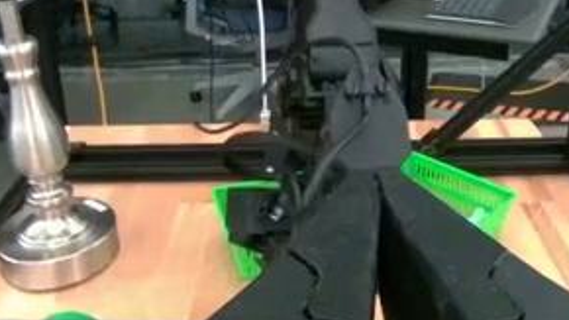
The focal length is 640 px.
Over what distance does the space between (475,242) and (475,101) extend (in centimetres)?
81.1

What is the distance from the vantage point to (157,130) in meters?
1.012

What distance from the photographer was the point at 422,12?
1.340 metres

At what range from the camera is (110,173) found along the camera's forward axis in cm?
88.2

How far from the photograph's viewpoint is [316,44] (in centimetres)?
53.9

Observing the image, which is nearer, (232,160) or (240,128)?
(232,160)

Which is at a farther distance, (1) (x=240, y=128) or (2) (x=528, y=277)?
(1) (x=240, y=128)

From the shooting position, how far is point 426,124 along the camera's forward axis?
3.306ft

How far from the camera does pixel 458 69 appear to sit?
2.598 m

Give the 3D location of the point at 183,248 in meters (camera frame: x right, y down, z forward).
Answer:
(-0.114, 0.099, 0.746)

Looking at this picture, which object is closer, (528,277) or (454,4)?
(528,277)

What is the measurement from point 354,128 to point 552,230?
40.3cm

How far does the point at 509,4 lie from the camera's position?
1359mm

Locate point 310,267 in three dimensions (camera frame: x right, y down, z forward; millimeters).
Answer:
(3, 12, 71)

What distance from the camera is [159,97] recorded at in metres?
3.378

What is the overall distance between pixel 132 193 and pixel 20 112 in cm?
23.9

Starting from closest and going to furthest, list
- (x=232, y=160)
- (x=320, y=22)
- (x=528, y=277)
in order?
(x=528, y=277), (x=320, y=22), (x=232, y=160)

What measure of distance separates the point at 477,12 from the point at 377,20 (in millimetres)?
212

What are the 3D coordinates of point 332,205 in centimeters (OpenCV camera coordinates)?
(0.7, 0.6, 9.1)

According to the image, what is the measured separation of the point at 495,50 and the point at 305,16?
0.775 m

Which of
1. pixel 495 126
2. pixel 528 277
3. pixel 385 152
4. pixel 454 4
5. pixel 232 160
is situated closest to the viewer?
pixel 528 277

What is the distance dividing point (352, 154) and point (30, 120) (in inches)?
14.01

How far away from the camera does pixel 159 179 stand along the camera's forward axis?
2.901ft
